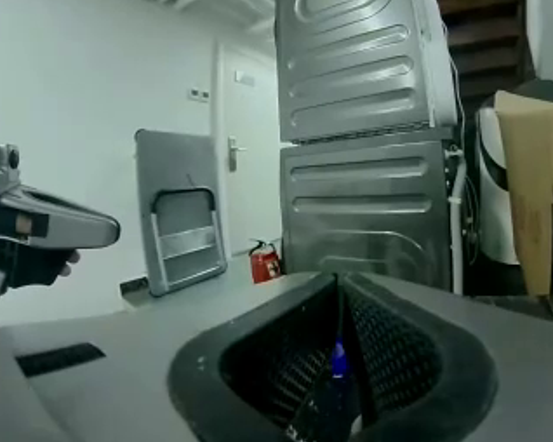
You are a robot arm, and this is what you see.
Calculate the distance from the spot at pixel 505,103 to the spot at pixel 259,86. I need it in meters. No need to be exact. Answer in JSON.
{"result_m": 2.6}
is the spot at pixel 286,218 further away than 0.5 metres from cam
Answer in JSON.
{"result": true}
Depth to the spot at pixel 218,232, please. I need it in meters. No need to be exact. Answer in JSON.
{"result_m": 2.2}
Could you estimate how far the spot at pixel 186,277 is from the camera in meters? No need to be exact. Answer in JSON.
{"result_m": 2.0}
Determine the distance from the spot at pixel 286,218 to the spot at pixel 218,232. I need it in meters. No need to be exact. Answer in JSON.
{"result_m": 1.4}
